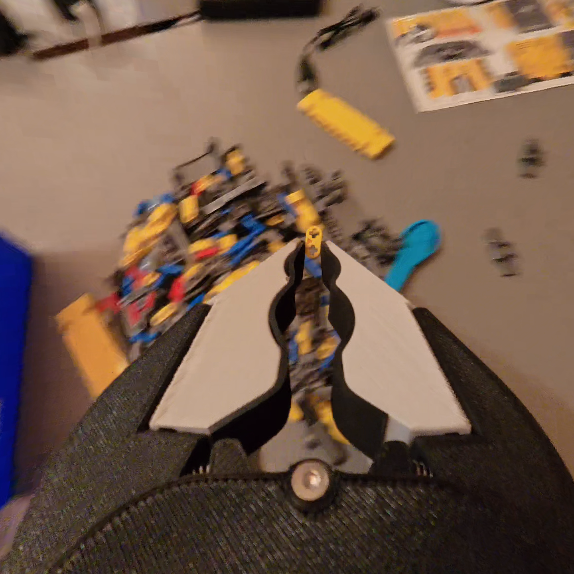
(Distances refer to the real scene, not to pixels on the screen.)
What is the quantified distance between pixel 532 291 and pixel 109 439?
0.829 feet

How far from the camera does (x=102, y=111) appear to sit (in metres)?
0.321

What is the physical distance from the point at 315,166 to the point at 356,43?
154 mm

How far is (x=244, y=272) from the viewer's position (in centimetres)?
23.8

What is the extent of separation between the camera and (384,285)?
10.2cm

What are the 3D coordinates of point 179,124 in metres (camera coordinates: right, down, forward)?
(-0.096, -0.153, 0.303)

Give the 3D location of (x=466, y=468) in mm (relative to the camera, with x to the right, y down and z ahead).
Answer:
(33, 32, 56)

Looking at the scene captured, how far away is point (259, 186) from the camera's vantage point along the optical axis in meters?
0.249

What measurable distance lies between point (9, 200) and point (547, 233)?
0.440 metres

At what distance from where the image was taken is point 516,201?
0.759ft

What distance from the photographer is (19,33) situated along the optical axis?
0.366m

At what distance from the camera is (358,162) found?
0.865ft

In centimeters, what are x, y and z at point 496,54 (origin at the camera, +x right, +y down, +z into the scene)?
(20.0, -22.3, 27.8)

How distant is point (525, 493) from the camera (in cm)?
5.2

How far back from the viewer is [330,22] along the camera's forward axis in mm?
321

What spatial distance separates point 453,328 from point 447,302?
0.018 metres
